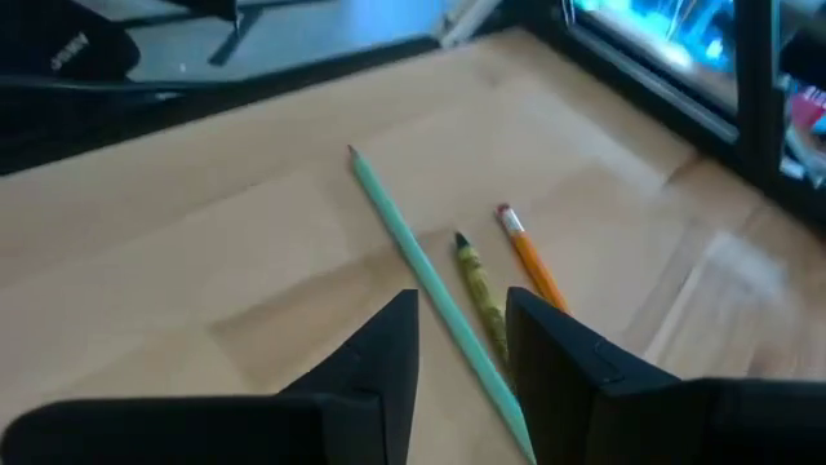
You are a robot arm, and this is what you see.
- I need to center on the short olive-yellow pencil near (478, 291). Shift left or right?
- Right.
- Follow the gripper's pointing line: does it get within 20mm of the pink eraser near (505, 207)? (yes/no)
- No.
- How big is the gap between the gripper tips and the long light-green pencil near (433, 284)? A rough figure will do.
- 73mm.
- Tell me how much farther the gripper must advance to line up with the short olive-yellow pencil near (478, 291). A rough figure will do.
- 71mm.
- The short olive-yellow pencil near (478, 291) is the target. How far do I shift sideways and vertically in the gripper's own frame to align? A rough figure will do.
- Right 16mm / down 34mm.
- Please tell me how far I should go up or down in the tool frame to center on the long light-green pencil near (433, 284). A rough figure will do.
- Down 28mm.
